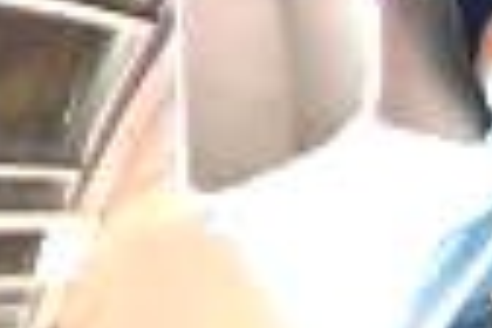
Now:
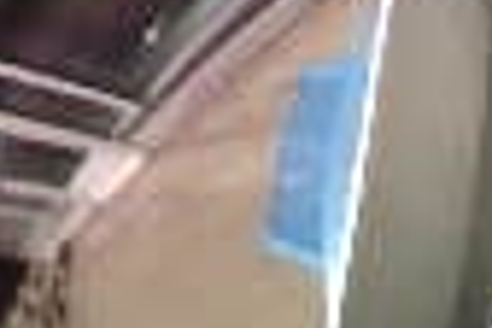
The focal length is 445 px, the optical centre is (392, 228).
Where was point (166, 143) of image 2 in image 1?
[112, 198]
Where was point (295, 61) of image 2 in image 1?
hidden
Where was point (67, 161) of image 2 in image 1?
[28, 245]
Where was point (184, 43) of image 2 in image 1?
[102, 100]
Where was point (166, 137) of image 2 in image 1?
[110, 192]
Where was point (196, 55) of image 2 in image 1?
[115, 109]
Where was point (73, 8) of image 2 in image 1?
out of view
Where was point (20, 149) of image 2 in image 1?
out of view
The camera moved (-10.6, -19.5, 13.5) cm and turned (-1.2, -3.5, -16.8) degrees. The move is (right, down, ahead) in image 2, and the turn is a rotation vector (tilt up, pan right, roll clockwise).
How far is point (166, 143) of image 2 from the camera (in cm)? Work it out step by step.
In image 1: (112, 198)
Lens distortion: too large to triangulate
Estimated depth ≈ 250.8 cm
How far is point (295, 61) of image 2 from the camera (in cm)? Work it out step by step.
In image 1: hidden, so can't triangulate
Estimated depth ≈ 182.4 cm
